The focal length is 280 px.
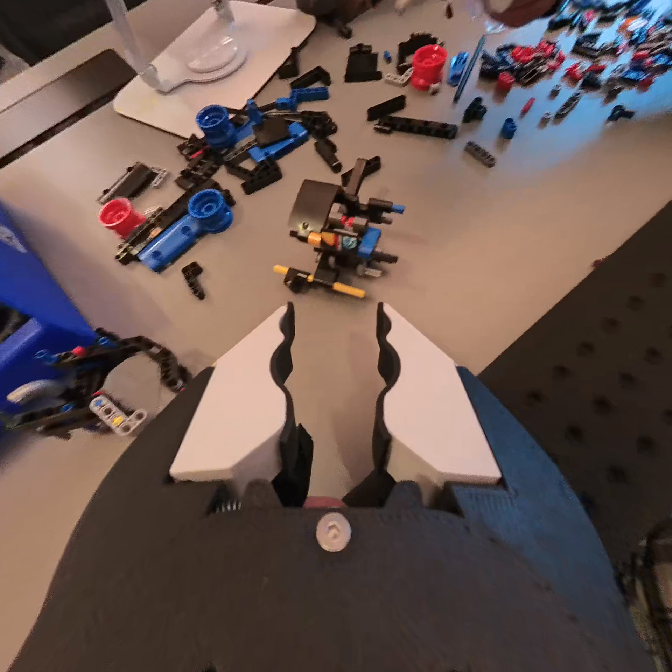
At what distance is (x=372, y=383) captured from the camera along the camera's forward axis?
0.189 metres

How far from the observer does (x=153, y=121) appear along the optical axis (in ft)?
1.017

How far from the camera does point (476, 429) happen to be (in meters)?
0.072

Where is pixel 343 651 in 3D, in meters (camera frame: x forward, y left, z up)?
(0.038, -0.001, -0.042)

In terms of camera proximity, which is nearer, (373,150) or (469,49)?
(373,150)

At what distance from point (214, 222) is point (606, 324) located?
0.286 meters

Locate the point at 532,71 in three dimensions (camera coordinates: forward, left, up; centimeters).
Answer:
(25.8, -18.0, 24.2)

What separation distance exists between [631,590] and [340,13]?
54.8 centimetres

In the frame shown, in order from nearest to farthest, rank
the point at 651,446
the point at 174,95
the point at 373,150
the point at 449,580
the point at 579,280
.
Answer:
the point at 449,580
the point at 651,446
the point at 579,280
the point at 373,150
the point at 174,95

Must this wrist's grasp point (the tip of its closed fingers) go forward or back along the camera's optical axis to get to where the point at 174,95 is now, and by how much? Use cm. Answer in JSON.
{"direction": "forward", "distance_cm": 16.9}

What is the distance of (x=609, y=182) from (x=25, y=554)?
484 mm

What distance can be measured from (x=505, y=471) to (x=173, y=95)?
1.497 feet

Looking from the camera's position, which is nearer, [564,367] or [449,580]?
[449,580]

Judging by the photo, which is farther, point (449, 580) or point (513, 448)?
point (513, 448)

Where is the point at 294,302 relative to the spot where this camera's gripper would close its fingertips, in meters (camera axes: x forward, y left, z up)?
(0.066, 0.032, 0.011)

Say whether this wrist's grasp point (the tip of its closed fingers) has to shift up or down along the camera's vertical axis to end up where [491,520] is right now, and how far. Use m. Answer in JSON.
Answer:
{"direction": "down", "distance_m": 0.051}

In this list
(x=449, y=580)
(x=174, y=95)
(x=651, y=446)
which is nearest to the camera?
(x=449, y=580)

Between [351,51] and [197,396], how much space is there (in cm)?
39.4

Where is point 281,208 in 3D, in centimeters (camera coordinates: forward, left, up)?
(25.0, 4.9, 11.4)

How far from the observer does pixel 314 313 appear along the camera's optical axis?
0.212 m

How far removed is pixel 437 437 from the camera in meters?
0.070

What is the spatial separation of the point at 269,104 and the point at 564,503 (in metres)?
0.381

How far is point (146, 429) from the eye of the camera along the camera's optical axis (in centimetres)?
7.2

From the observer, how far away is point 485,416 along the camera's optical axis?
2.95 inches

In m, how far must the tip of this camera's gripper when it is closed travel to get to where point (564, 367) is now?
0.132

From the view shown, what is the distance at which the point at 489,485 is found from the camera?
61 mm

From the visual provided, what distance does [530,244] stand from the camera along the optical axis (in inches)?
8.15
